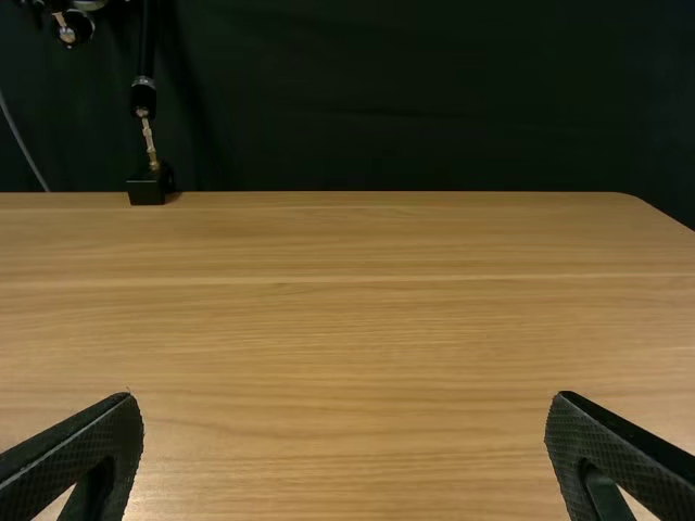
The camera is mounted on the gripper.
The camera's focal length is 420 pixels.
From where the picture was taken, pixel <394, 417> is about 28.0 cm away.
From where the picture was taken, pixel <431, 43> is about 61.1 cm away.
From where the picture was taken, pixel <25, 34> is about 58.1 cm away.
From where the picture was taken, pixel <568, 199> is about 60.3 cm away.
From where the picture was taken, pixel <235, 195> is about 59.6 cm away.
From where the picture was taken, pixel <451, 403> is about 29.1 cm away.
